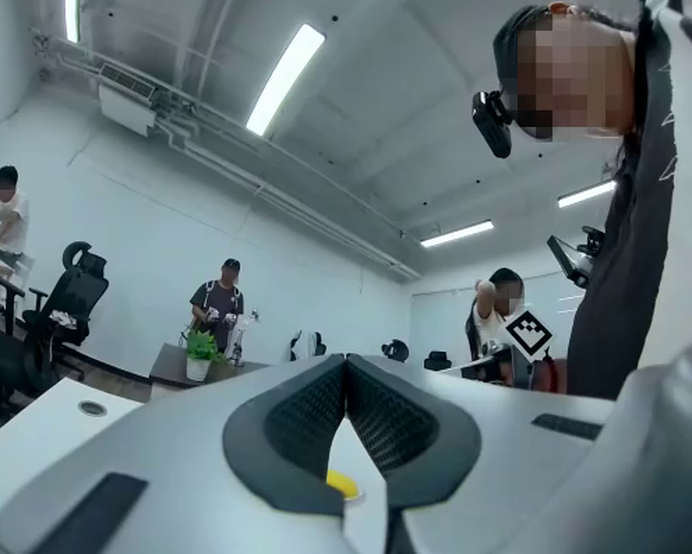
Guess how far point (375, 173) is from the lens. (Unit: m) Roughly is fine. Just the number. 3.43
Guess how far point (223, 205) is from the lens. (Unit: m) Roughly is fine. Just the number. 2.78
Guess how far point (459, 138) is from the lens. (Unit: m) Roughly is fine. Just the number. 2.48
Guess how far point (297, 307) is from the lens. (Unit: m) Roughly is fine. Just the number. 3.34
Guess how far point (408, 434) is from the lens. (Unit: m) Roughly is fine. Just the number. 0.07
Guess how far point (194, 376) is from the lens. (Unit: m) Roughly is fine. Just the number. 0.76
